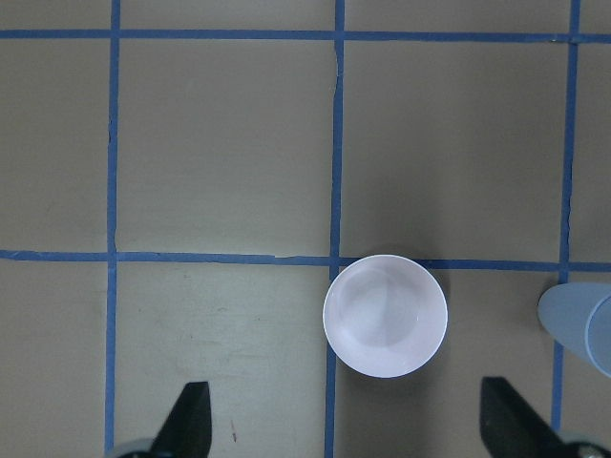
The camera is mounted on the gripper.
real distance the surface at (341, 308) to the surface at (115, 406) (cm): 27
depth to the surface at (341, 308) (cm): 47
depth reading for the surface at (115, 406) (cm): 48
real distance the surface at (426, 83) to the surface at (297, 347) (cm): 31
